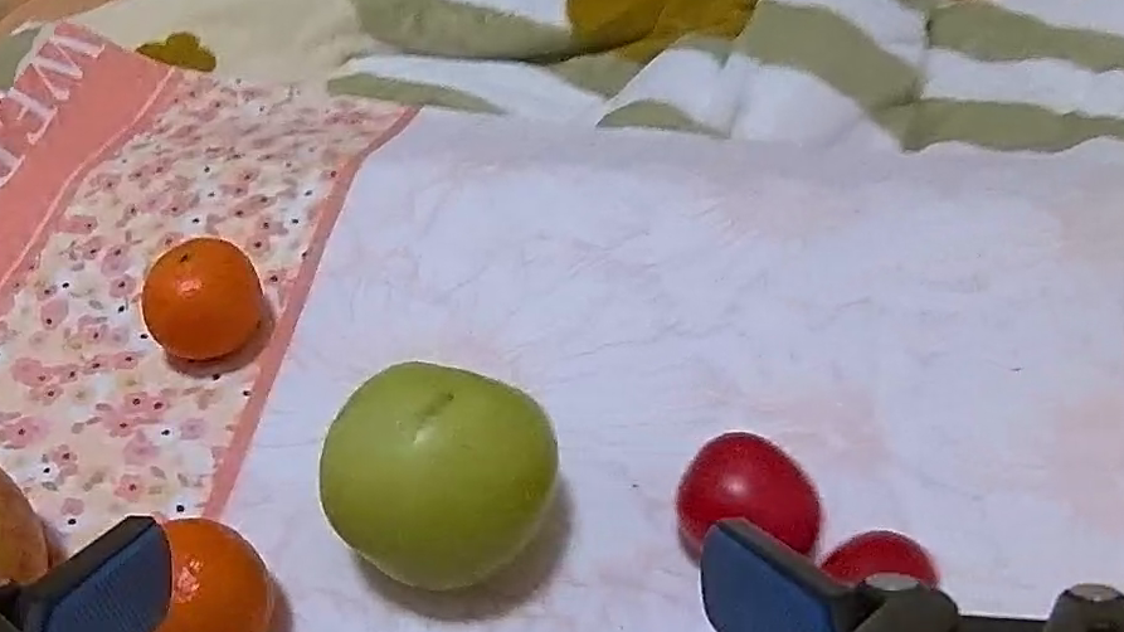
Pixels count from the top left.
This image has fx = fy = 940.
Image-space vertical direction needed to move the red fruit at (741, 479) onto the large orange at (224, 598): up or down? down
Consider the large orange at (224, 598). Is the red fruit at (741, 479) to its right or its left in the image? right
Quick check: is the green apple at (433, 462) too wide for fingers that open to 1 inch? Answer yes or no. yes
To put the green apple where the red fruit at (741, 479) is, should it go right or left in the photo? right
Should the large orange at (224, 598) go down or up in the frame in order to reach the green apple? up
